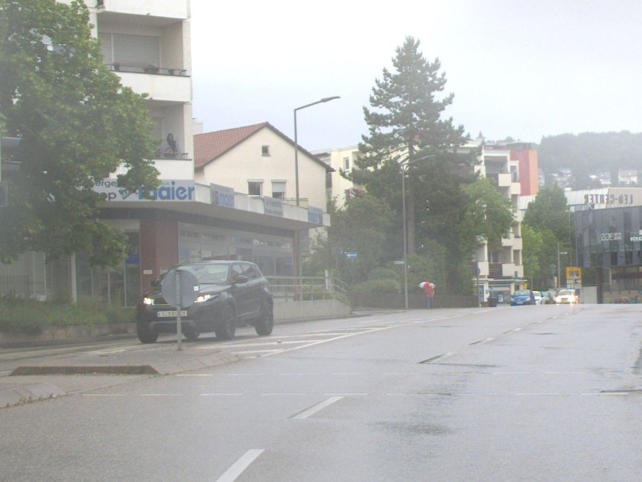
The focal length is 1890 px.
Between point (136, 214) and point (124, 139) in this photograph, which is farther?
point (136, 214)

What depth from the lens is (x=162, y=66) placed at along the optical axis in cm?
6473

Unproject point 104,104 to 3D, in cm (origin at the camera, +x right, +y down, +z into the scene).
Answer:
(-525, -328, 4618)

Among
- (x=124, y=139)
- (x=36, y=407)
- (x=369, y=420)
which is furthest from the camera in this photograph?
(x=124, y=139)

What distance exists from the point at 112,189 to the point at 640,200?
20.8 m

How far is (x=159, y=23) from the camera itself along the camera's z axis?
64.2 m

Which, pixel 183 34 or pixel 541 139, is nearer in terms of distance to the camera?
pixel 541 139

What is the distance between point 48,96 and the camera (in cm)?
4381

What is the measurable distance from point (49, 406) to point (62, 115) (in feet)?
92.4

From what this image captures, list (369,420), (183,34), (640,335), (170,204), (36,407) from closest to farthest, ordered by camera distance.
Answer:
(369,420) < (36,407) < (640,335) < (170,204) < (183,34)

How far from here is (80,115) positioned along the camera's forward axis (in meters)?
44.4

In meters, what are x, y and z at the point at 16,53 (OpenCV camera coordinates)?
(-6.90, -4.22, 43.18)

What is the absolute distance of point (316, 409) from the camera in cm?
1890

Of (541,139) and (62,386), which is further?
(541,139)

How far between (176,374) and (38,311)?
1996cm

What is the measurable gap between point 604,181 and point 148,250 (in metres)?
31.2

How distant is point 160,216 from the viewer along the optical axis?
2233 inches

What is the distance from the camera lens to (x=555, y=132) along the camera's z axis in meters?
30.1

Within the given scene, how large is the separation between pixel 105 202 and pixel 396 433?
32.9m

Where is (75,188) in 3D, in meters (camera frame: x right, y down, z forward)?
(-6.02, -1.27, 46.69)

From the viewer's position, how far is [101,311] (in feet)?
156

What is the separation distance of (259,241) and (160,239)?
11440 mm

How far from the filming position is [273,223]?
7025 centimetres
